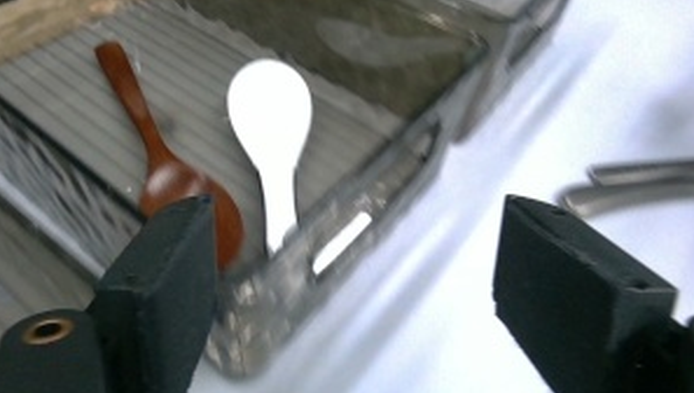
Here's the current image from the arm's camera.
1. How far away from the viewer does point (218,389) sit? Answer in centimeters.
18.4
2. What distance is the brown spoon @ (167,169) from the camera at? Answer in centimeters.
22.6
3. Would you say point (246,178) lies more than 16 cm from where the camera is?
yep
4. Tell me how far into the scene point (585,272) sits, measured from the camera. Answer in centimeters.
7.6
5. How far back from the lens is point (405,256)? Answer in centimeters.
23.3
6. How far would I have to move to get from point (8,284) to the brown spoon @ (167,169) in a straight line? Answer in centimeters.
7.9
